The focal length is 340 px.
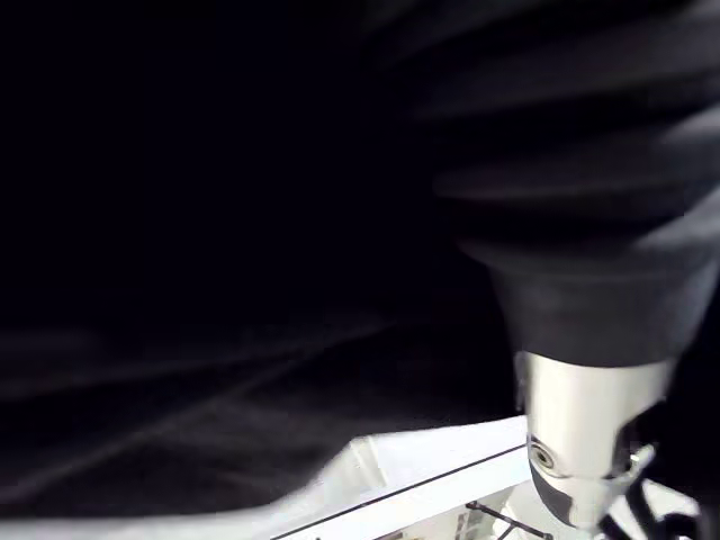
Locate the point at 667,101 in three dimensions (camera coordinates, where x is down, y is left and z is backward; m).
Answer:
(-0.036, -0.060, -0.068)

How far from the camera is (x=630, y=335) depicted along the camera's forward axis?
0.098 m

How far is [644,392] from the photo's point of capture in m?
0.099

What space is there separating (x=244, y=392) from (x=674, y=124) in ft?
0.395

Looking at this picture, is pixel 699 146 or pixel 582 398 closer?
pixel 699 146

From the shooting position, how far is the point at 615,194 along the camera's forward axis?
0.273ft

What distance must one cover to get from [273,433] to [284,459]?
0.123 feet

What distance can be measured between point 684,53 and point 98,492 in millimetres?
173

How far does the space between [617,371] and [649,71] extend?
2.93 inches

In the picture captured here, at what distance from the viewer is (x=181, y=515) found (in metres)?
0.129

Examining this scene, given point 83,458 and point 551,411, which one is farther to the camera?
point 551,411

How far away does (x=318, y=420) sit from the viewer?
0.327 ft

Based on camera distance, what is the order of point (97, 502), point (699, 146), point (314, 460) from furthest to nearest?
point (314, 460), point (97, 502), point (699, 146)

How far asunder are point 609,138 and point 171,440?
0.452ft

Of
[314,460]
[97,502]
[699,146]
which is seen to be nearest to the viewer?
[699,146]

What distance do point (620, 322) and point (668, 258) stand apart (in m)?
0.022

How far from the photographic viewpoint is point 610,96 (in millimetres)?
71

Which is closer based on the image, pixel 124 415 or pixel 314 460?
pixel 124 415

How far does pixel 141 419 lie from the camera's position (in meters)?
0.068

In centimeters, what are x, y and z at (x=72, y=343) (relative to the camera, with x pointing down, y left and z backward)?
(1.7, 8.1, -9.3)

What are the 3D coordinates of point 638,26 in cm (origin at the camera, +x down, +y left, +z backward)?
(-5.0, -5.3, -6.6)

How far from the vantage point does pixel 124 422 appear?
7.0 centimetres

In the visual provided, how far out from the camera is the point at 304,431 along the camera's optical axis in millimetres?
99
